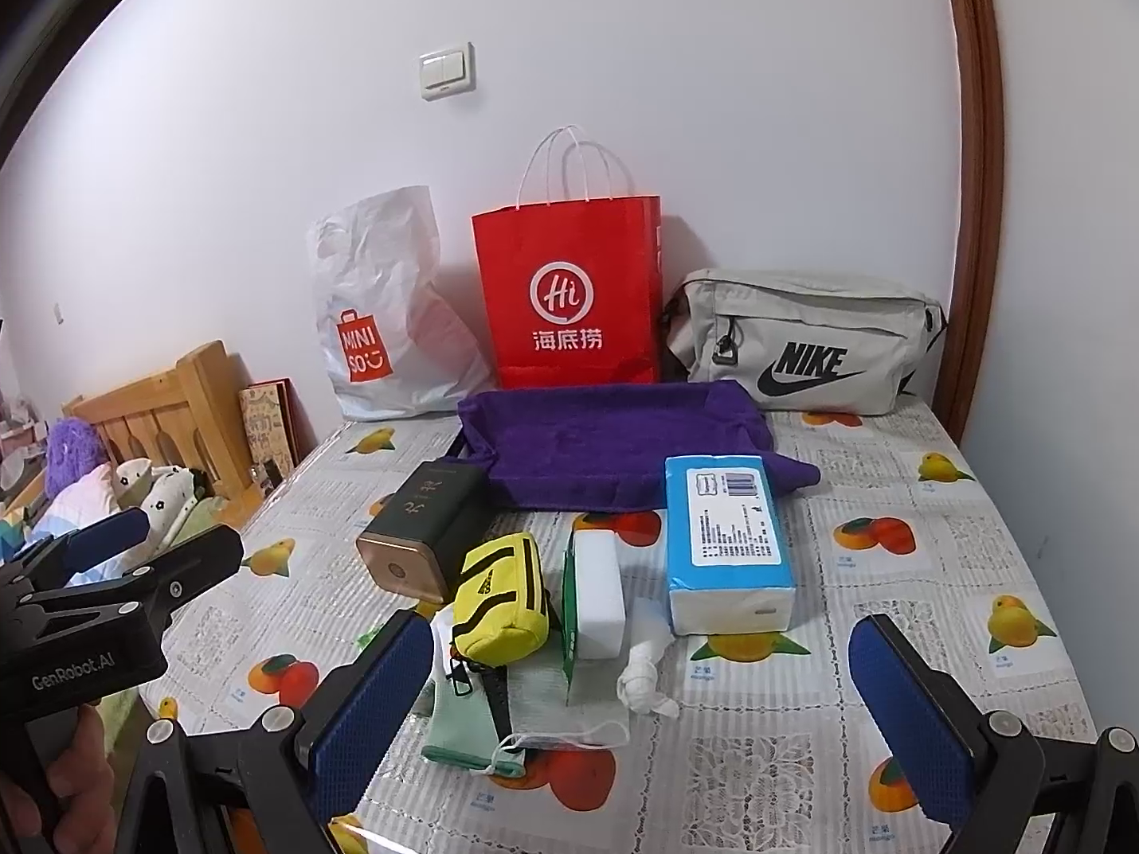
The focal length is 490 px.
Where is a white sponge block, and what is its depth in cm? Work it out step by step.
Location: (598, 585)
Opposite edges: (597, 529), (602, 658)
Size in pixels = sqrt((602 - 597)**2 + (658 - 529)**2) = 129 px
True size ~ 9.1 cm
Depth = focal length * true size / size in pixels = 490 * 9.1 / 129 = 34.6 cm
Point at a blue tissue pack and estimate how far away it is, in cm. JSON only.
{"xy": [731, 581], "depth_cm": 32.4}
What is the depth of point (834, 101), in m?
0.514
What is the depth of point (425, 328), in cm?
58.4
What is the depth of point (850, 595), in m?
0.373
